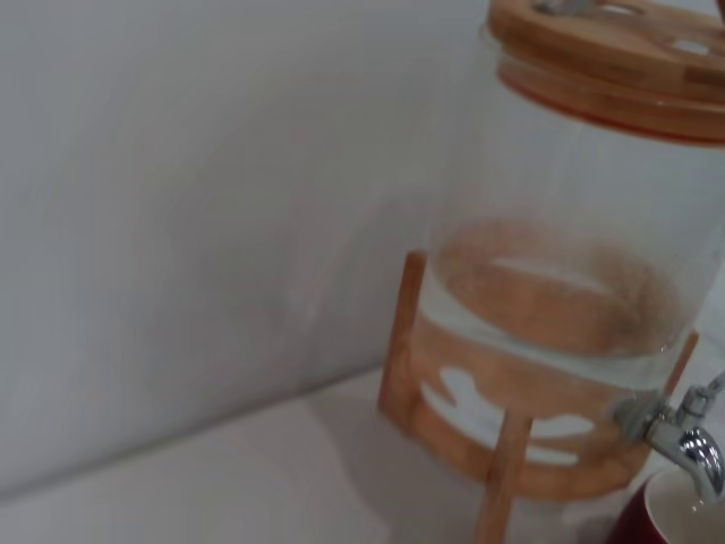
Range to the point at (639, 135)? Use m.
Around 0.272 m

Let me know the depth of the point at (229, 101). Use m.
Around 0.358 m

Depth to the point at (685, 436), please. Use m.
Around 0.338 m

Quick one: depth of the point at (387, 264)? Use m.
Around 0.515 m

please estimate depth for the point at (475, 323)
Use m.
Around 0.347 m

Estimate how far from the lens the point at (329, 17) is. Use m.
Around 0.365 m

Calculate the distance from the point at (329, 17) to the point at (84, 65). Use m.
Around 0.129 m

